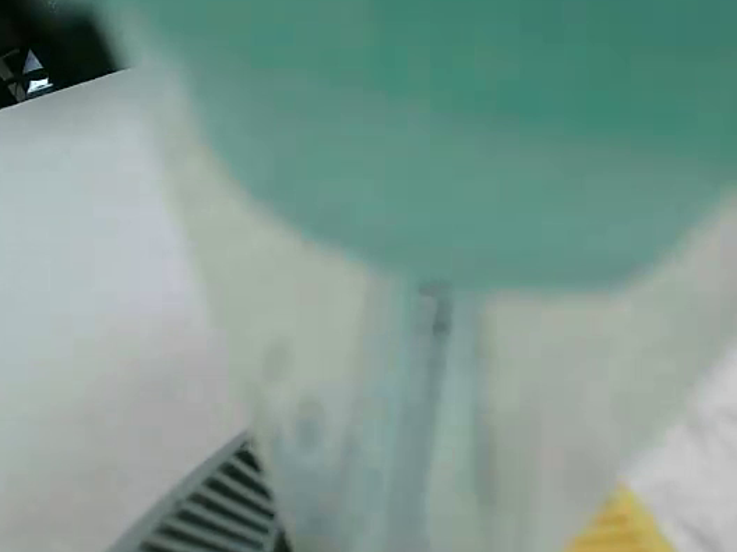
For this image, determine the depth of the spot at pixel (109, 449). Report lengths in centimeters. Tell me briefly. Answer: 23.6 cm.
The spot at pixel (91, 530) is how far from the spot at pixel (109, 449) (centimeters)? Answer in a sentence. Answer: That's roughly 2.9 cm.
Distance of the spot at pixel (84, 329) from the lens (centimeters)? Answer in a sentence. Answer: Its depth is about 27.3 cm.
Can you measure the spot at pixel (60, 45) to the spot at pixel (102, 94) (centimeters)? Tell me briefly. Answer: Just about 19.7 cm.
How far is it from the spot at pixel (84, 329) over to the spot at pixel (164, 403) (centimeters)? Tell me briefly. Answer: Looks like 5.7 cm.
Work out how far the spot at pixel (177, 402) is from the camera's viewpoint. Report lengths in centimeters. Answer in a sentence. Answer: It's about 24.5 cm away.
